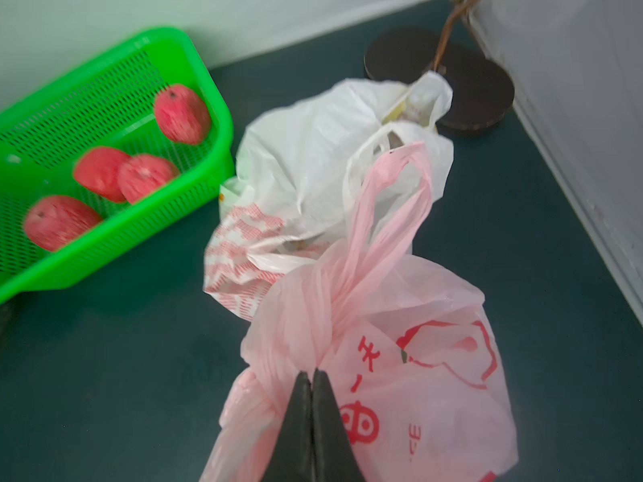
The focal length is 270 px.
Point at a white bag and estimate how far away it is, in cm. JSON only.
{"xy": [311, 149], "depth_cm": 29.0}
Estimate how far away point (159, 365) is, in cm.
33.9
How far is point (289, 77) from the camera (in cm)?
46.4
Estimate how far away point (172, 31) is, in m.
0.399
